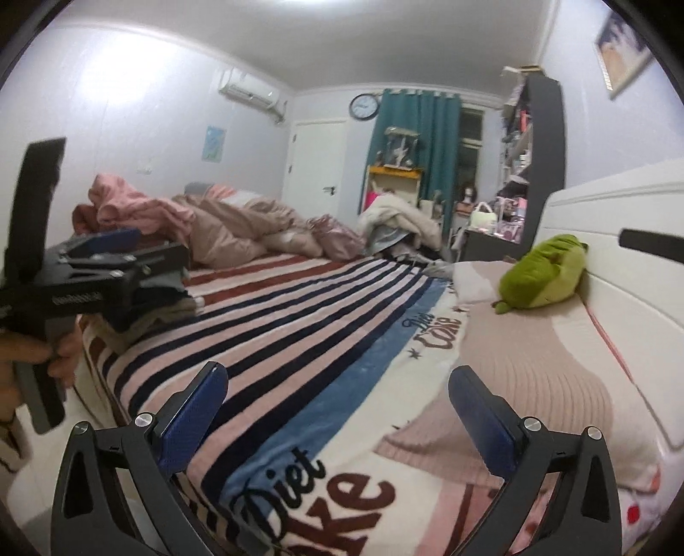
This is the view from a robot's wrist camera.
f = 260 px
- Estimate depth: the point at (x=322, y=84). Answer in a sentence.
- Measured from the camera, the point at (x=322, y=84) is 2.913 m away.
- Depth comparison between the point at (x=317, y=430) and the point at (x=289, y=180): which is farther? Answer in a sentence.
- Comparing the point at (x=289, y=180) and the point at (x=317, y=430), the more distant object is the point at (x=289, y=180).
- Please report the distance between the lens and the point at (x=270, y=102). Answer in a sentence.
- Relative to the camera, the point at (x=270, y=102) sits at a depth of 2.727 m.
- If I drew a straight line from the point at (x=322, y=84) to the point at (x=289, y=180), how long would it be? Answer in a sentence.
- The actual distance between the point at (x=322, y=84) and the point at (x=289, y=180) is close to 1.563 m.
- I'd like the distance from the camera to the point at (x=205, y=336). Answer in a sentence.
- The point at (x=205, y=336) has a depth from the camera of 0.499 m.
